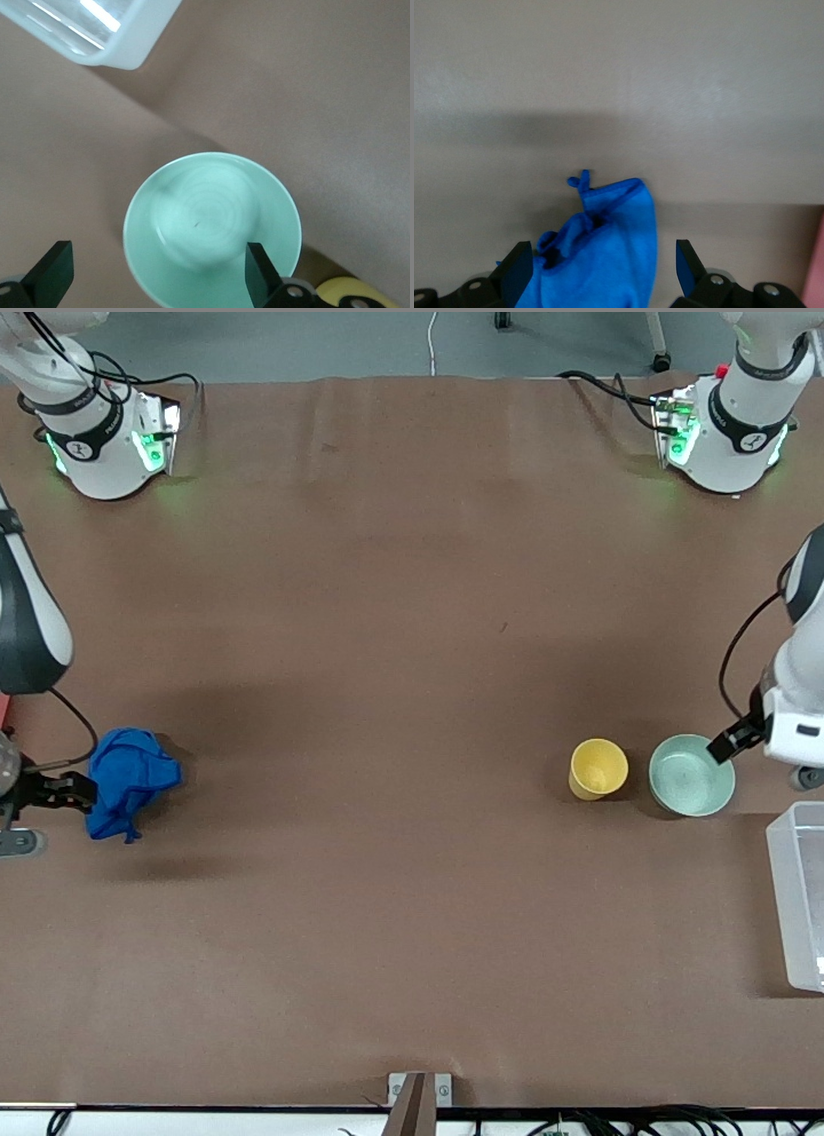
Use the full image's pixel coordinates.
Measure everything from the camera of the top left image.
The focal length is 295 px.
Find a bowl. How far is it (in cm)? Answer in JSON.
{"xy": [208, 229], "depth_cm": 24.3}
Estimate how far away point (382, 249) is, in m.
0.237
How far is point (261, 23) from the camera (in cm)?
22.1
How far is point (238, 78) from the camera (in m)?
0.227
